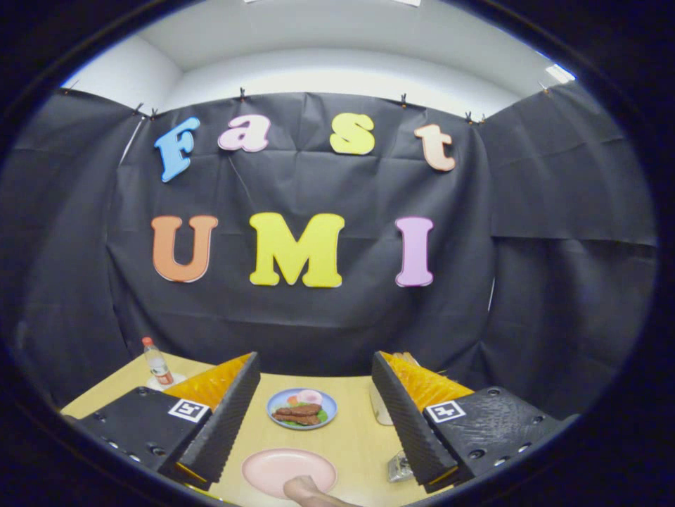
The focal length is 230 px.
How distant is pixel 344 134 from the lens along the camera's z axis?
0.789 m

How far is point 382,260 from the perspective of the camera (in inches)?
31.92

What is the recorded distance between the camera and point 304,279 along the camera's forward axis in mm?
780

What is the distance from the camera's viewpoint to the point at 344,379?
27.01 inches

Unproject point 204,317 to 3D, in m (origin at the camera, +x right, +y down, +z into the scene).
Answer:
(-0.511, 0.282, 0.738)

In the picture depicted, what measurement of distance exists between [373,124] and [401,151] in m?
0.179

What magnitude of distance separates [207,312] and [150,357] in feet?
1.140

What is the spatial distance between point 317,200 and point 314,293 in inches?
14.89

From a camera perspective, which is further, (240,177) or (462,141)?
(462,141)

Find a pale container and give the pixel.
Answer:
(380,408)

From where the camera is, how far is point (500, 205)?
773 millimetres

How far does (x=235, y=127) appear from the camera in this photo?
73.3 centimetres

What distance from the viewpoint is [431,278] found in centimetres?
83.0

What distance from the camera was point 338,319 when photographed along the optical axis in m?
0.797

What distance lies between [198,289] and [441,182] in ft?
3.545

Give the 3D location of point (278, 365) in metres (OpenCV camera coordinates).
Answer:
(-0.227, 0.510, 0.775)

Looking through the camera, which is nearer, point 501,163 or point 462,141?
point 501,163
